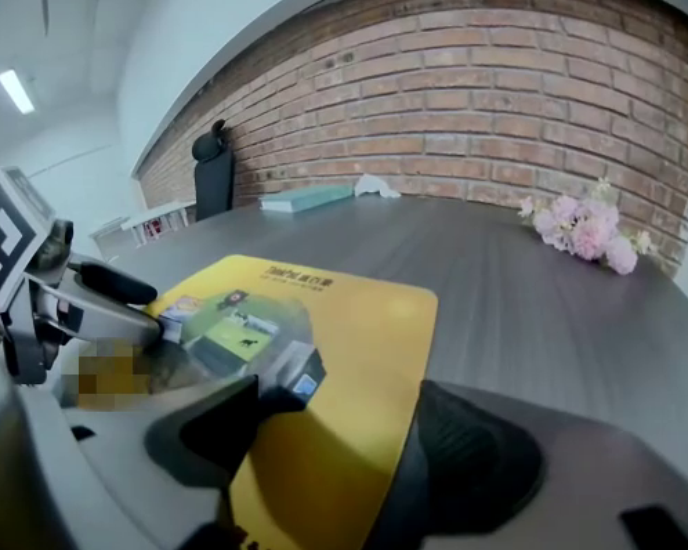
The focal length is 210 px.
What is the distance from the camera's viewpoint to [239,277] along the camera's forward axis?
23.3cm

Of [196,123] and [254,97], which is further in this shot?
[196,123]

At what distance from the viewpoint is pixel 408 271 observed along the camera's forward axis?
0.218 meters

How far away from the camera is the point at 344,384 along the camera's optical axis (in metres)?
0.113

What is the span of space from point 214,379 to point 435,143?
25.67 inches

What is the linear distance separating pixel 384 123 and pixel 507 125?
0.330 metres

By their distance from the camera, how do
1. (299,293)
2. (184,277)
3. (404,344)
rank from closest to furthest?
(404,344)
(299,293)
(184,277)

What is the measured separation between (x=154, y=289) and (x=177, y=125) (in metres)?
1.798

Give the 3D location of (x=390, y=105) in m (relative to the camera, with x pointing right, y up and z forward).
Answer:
(0.134, 0.480, 0.491)

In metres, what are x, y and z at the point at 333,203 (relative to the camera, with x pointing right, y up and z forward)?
(-0.027, 0.192, 0.544)

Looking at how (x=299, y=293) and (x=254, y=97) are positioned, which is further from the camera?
(x=254, y=97)

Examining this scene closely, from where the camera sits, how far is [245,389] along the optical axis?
0.230ft

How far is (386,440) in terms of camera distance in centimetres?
8.5

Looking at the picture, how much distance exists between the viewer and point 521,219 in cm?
36.7

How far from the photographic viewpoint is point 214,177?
86.6 cm

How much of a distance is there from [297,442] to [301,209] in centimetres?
50.4

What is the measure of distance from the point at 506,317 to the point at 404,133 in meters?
0.569

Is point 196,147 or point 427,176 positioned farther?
point 196,147

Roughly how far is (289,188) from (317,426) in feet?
2.938

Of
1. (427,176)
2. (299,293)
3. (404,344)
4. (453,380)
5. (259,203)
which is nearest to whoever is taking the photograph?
(453,380)

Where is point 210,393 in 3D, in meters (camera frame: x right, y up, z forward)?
(-0.046, -0.041, 0.059)

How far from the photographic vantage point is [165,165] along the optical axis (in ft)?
5.023

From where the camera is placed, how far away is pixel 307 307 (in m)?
0.177
